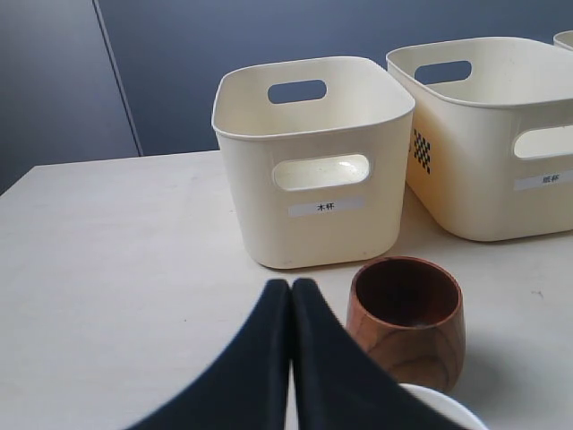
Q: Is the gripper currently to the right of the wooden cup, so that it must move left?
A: Nope
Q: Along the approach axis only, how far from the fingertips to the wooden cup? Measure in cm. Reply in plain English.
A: Roughly 19.0 cm ahead of the tips.
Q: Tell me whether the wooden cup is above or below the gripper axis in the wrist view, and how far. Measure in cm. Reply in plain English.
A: Roughly 14.0 cm down.
